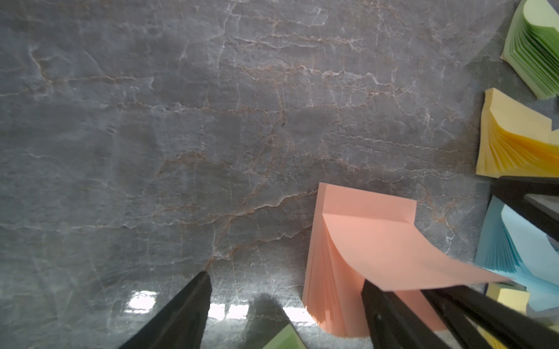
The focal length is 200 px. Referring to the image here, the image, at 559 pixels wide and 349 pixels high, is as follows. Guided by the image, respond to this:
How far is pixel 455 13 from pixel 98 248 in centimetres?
30.3

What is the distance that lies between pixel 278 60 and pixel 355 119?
0.07 m

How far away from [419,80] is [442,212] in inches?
4.15

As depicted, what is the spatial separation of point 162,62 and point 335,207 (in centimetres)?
12.7

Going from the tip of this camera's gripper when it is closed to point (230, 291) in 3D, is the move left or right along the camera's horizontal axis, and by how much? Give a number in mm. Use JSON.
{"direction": "left", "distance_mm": 32}

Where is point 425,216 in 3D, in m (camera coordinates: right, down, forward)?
(0.117, 0.034, 0.161)

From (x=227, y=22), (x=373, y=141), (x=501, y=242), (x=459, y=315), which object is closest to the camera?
(x=459, y=315)

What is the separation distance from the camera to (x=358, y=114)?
0.464 feet

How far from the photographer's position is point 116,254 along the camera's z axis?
0.10 meters

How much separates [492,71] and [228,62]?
0.24 meters

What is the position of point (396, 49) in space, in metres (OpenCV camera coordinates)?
(0.087, -0.090, 0.151)

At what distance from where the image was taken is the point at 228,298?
11.5cm

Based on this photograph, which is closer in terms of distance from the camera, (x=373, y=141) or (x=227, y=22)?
(x=227, y=22)

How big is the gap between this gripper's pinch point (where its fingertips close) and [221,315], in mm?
50

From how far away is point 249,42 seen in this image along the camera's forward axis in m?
0.12

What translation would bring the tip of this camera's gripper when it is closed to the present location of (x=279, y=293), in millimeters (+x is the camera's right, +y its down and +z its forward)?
(-3, 22, 29)

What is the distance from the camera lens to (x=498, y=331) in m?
0.08

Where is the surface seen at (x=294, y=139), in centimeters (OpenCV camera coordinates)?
(0.7, -2.0, 12.7)

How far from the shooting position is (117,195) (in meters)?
0.10

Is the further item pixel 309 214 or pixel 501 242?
pixel 501 242

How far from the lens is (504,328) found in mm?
77

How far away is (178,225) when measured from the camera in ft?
0.35

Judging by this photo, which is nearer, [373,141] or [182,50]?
[182,50]

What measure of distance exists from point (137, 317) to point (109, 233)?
0.04 meters

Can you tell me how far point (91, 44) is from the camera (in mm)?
95

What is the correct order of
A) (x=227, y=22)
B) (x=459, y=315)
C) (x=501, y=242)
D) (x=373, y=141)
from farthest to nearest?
(x=501, y=242) → (x=373, y=141) → (x=227, y=22) → (x=459, y=315)

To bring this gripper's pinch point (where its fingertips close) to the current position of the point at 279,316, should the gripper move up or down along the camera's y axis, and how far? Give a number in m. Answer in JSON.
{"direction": "down", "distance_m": 0.036}
